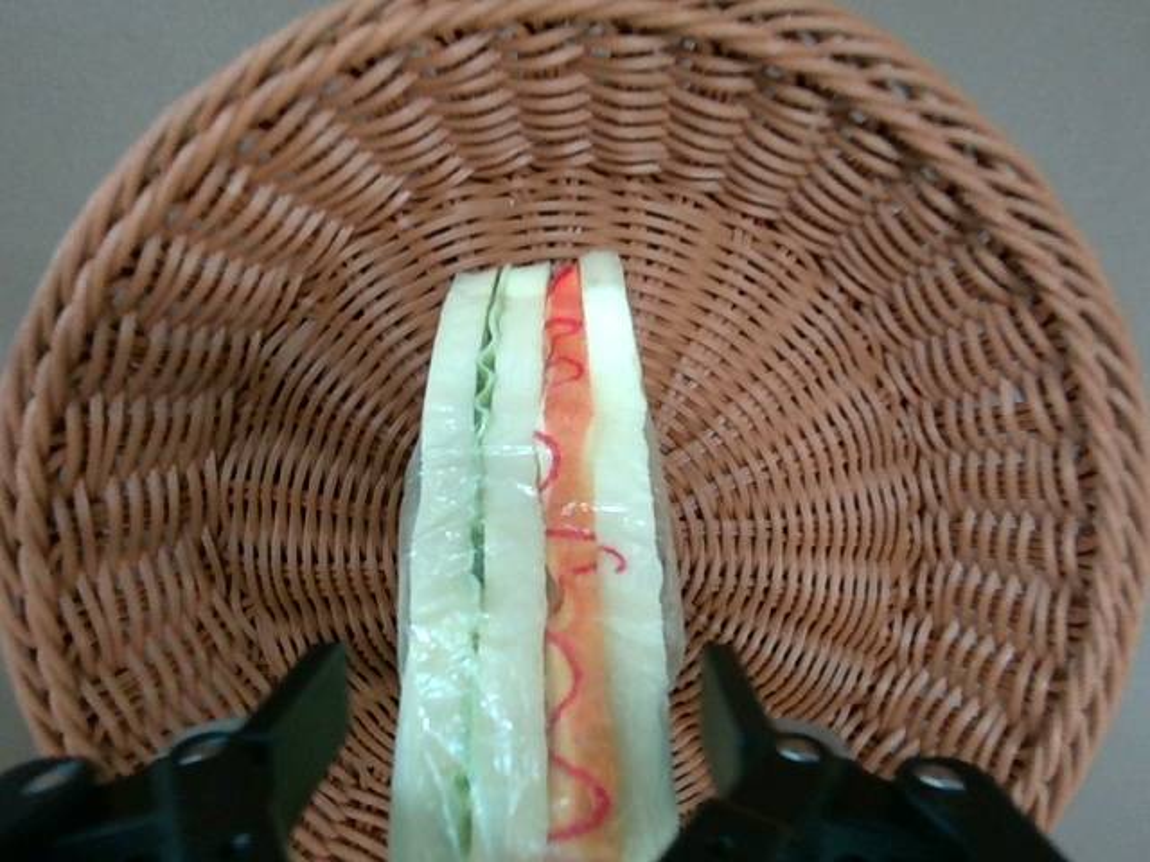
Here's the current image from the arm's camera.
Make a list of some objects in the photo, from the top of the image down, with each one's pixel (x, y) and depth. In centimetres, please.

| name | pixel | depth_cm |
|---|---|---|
| brown wicker basket | [895, 394] | 21.5 |
| wrapped sandwich | [541, 642] | 12.9 |

